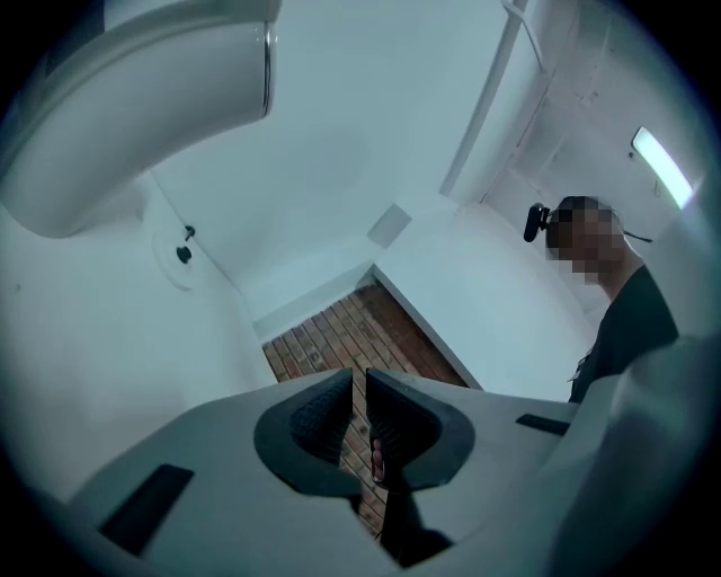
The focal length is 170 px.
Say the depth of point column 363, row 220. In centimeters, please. 78.0 cm
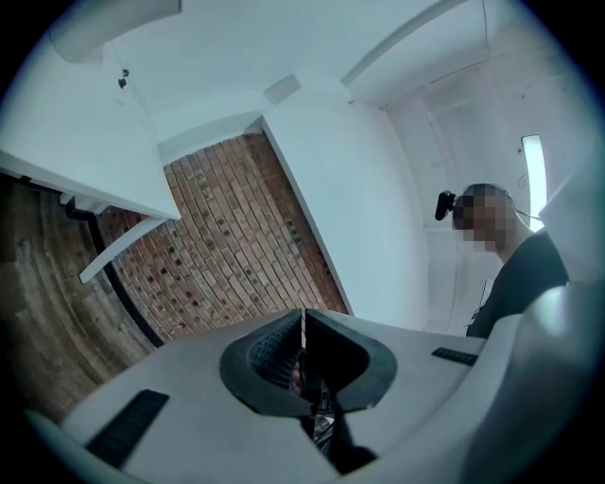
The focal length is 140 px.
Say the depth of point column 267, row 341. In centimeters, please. 6.5 cm
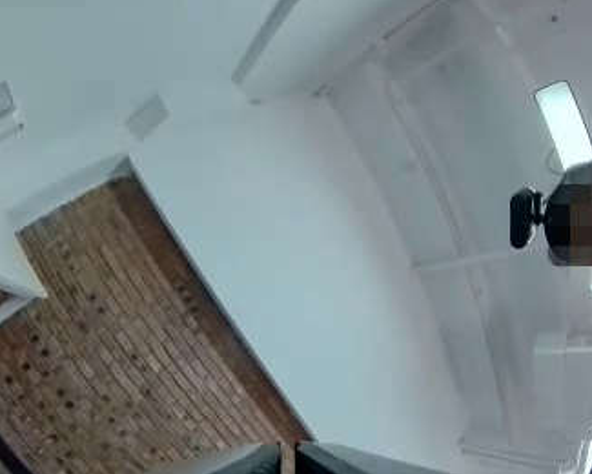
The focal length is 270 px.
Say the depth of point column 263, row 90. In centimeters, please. 172.8 cm
